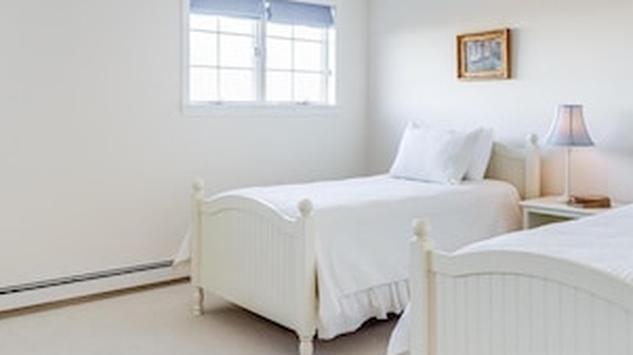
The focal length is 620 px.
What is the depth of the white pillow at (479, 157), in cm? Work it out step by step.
Edges: (488, 127), (473, 181)
Physical size ≈ 36.5 cm
Apparent size = sqrt((488 - 473)^2 + (181 - 127)^2) = 56 px
Depth = focal length * physical size / apparent size = 620 * 36.5 / 56 = 404.1 cm
